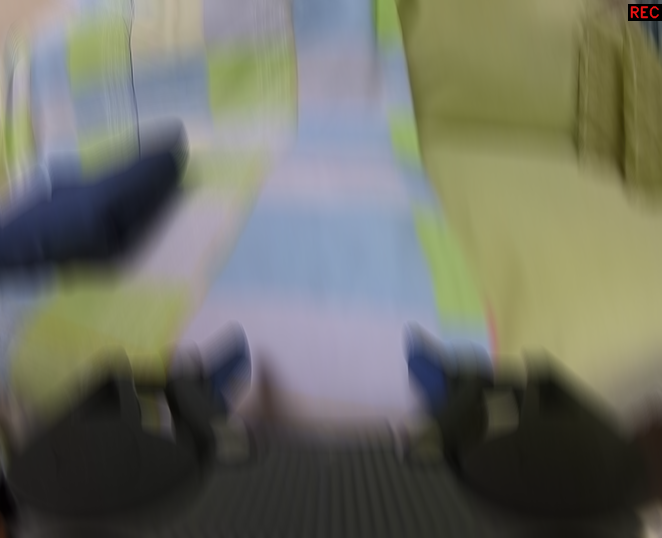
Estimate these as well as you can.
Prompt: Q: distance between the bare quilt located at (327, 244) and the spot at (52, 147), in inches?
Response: 29.8

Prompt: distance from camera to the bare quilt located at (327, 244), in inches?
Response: 10.4

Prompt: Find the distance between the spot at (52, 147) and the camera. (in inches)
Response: 21.0

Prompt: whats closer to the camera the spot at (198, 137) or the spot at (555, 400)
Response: spot at (555, 400)

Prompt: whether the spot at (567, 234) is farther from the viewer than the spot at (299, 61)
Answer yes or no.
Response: No.

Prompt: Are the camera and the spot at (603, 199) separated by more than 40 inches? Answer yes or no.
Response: No.

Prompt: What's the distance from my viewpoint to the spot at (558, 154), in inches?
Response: 21.7

